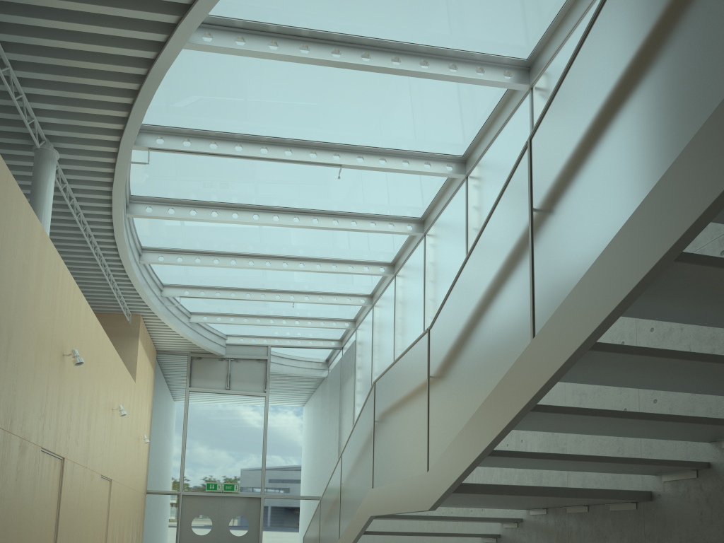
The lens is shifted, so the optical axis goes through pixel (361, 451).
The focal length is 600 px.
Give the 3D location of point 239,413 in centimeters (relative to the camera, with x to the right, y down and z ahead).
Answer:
(-313, -97, 1533)

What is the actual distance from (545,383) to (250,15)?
16.4 ft

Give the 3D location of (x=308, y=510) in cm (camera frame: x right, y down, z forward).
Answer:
(-137, 151, 1541)

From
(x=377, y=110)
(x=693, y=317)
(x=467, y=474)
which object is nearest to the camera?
(x=693, y=317)

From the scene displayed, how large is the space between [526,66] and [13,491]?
655 cm

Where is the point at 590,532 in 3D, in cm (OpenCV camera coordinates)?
(182, 65, 478)

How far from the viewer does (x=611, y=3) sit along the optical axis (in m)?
2.24

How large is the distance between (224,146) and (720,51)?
661 centimetres

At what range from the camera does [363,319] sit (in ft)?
45.0

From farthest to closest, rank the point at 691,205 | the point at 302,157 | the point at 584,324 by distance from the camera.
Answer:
the point at 302,157
the point at 584,324
the point at 691,205

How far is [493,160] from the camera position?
7105mm

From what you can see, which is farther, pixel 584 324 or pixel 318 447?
pixel 318 447

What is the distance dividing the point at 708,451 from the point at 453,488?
5.18ft

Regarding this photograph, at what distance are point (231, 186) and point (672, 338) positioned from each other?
649 centimetres

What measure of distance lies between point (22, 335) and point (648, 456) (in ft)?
17.4

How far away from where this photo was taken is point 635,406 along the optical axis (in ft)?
14.2

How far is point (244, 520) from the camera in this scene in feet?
49.5

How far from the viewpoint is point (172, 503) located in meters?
14.7

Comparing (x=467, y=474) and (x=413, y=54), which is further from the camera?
(x=413, y=54)

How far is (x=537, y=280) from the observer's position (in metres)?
2.68

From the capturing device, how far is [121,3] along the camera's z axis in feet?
15.5

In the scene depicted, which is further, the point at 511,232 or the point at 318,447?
the point at 318,447

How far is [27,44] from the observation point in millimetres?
5154
